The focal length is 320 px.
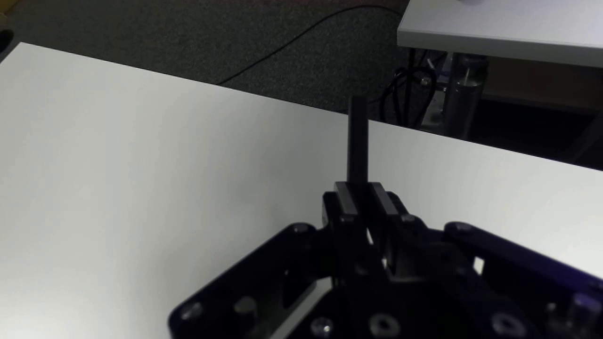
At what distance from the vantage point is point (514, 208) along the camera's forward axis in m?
0.27

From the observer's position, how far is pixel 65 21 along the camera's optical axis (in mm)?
2400

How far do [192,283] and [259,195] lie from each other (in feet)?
0.36

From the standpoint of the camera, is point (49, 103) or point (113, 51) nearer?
point (49, 103)

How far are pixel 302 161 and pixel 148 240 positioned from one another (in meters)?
0.19

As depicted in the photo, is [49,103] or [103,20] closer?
[49,103]

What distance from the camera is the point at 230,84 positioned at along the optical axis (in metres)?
1.57

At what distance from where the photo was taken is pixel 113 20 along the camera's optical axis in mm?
2203

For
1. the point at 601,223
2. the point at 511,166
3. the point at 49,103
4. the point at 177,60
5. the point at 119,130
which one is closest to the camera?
the point at 601,223

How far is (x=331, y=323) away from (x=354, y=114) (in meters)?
0.12

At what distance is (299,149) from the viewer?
35.8cm

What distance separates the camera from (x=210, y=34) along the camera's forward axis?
1809mm

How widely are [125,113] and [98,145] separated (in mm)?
59

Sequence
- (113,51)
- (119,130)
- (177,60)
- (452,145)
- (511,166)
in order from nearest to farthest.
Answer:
(511,166) < (452,145) < (119,130) < (177,60) < (113,51)

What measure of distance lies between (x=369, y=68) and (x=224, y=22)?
0.94m

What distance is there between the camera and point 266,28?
1.68 metres

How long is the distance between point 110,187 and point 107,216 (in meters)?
0.04

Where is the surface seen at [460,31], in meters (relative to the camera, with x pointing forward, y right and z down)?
(0.344, 0.174, -0.147)

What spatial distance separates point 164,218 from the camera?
367 mm

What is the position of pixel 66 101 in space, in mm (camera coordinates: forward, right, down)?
(530, -378, -110)

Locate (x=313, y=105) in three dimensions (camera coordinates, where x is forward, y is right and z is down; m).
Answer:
(1.363, 0.071, -0.268)

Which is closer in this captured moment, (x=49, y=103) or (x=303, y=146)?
(x=303, y=146)

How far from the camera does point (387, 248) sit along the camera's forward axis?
12.8 cm
